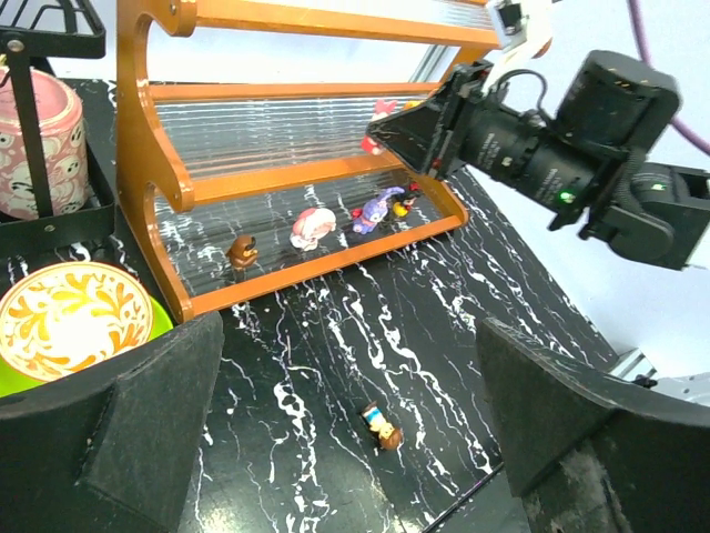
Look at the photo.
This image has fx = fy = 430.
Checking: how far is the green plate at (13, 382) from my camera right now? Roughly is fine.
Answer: About 0.36 metres.
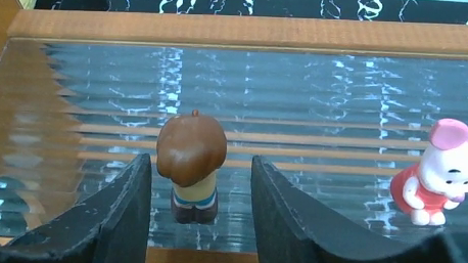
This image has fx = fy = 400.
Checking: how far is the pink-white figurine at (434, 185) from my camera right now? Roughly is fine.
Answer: About 0.14 metres.
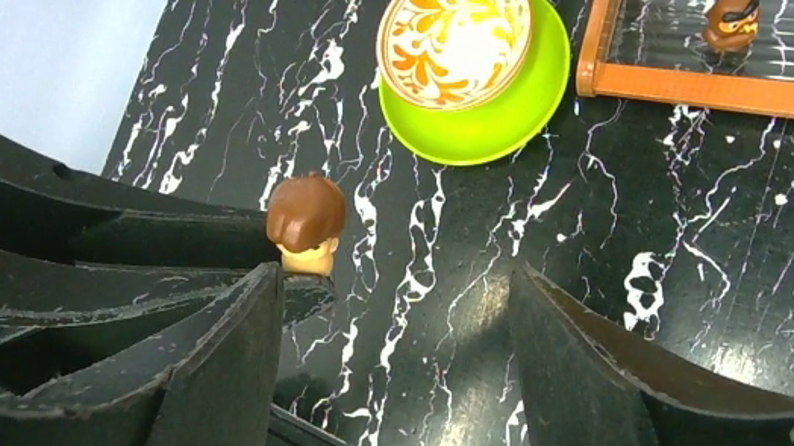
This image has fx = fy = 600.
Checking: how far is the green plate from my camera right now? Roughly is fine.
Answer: About 0.45 metres.
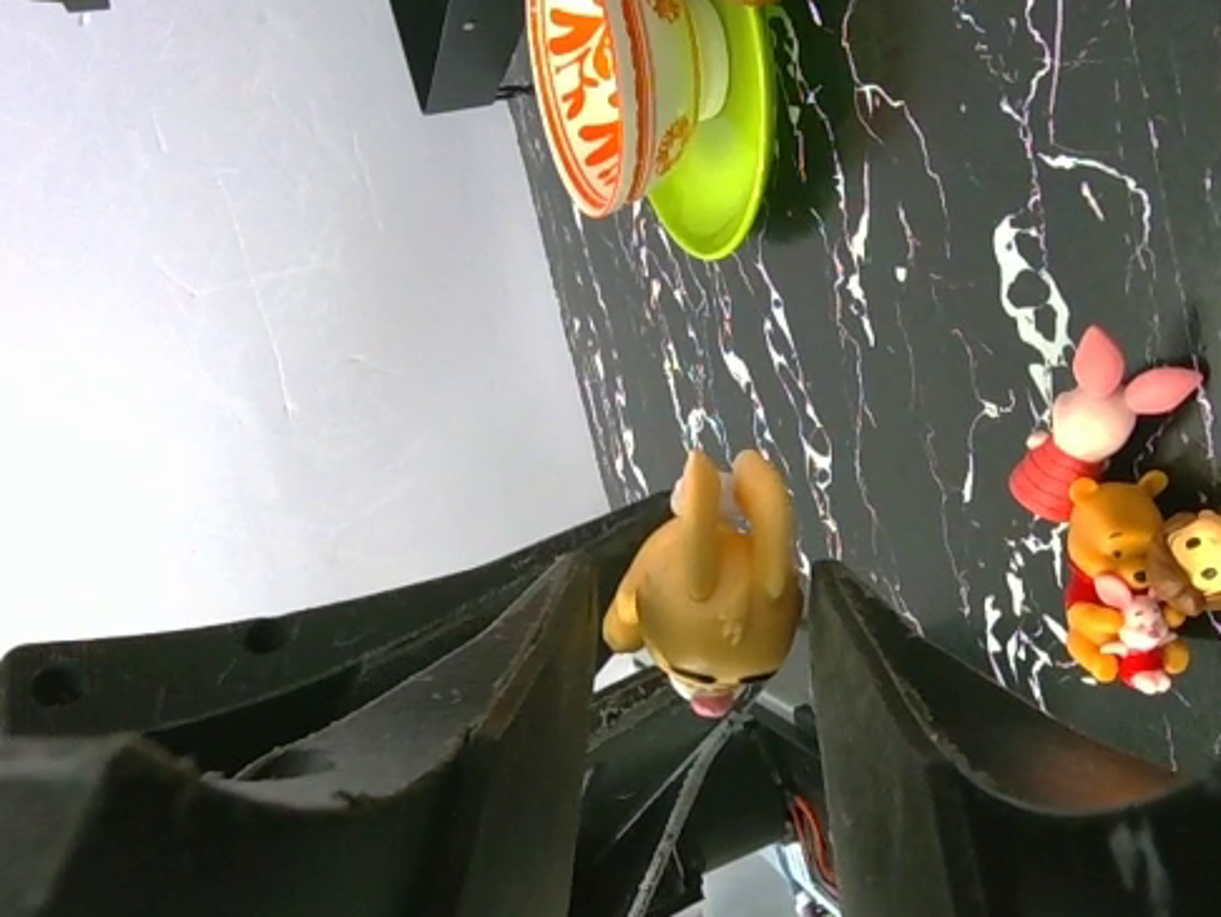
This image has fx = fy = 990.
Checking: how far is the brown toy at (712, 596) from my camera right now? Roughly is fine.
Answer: About 0.13 metres.
